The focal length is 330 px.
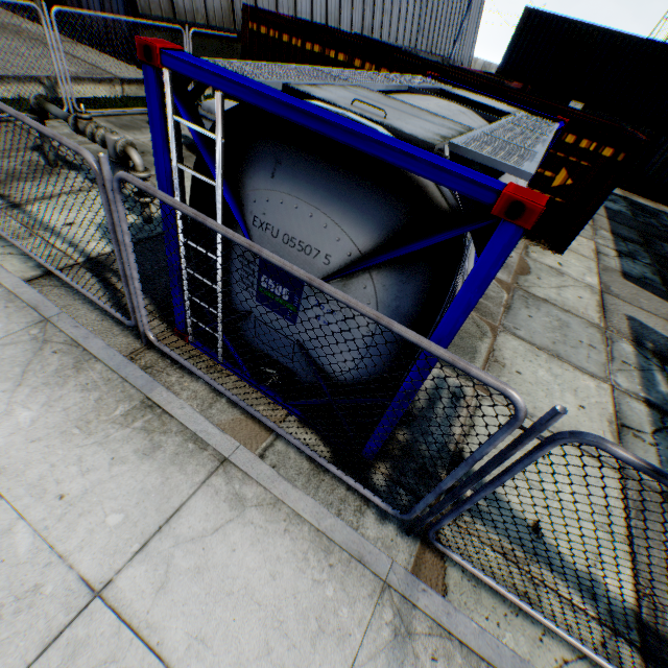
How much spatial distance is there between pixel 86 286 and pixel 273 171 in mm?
3733

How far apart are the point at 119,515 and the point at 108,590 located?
21.1 inches

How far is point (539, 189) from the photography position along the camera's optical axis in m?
9.22

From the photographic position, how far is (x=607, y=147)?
26.6ft

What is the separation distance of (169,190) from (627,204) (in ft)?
73.0

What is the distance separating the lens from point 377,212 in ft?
7.61

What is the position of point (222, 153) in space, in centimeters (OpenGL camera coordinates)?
(-84, 136, -252)

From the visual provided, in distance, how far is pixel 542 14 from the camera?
17562mm

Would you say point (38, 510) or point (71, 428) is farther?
point (71, 428)

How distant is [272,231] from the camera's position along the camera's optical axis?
271 cm

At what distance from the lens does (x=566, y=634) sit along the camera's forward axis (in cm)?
285

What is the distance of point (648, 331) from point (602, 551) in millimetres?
6256

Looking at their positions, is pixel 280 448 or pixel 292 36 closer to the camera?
pixel 280 448

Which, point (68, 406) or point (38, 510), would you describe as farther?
point (68, 406)

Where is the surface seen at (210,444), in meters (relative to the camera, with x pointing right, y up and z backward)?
(-1.30, -1.15, -3.50)

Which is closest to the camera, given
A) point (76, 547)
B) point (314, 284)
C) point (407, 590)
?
point (314, 284)

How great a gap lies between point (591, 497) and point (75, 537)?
5.45 metres

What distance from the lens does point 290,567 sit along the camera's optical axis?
290 cm

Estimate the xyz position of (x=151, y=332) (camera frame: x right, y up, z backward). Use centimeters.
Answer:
(-219, 2, -402)

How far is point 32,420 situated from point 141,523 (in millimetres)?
1560

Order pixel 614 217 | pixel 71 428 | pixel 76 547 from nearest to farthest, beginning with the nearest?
pixel 76 547, pixel 71 428, pixel 614 217

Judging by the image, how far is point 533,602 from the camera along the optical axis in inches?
123

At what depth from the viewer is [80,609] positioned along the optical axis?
7.98 ft
